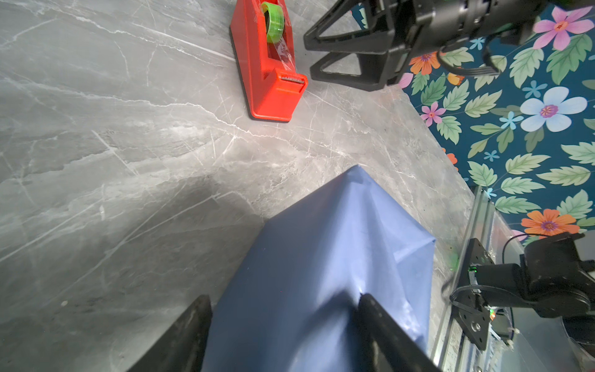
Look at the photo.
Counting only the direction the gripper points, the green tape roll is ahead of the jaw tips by 24.5 centimeters.
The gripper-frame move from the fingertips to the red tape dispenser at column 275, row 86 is 0.8 centimeters to the left, 7.8 centimeters up and 19.6 centimeters forward.
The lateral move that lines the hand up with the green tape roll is 0.8 centimeters to the left.
